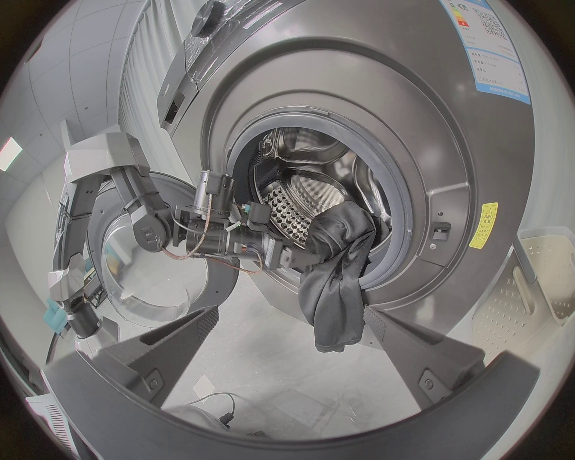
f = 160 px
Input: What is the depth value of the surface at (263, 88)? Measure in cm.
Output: approx. 13.9 cm
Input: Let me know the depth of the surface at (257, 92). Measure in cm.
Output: approx. 14.5 cm
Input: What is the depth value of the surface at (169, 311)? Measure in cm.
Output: approx. 37.2 cm
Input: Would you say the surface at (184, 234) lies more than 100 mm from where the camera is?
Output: yes
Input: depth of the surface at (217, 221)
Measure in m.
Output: approx. 0.202 m
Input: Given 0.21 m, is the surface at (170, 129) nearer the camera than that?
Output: no
